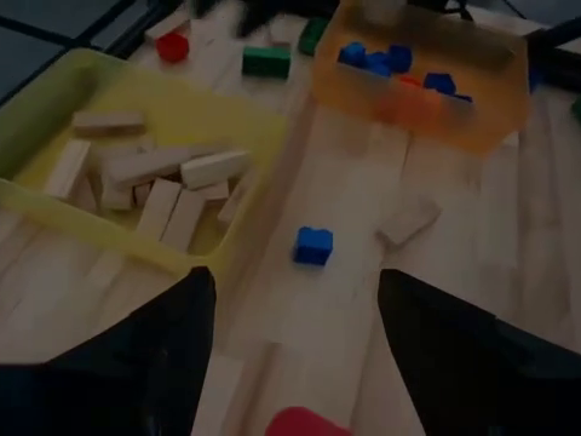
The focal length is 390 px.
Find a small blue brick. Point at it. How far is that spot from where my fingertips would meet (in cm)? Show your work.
Where the fingertips would meet: pixel (303, 289), depth ≈ 11.0 cm
Small blue brick: pixel (311, 252), depth ≈ 36.0 cm
Forward = object depth − fingertip depth = 36.0 − 11.0 = 25.0 cm
Right of the fingertips ≈ 3.0 cm
Down from the fingertips ≈ 1.0 cm
Distance = √(forward² + right² + down²) = √(25.0² + 3.0² + 1.0²) = 25.2 cm
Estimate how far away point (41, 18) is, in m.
1.996
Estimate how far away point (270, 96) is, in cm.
51.2
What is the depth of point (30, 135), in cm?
40.7
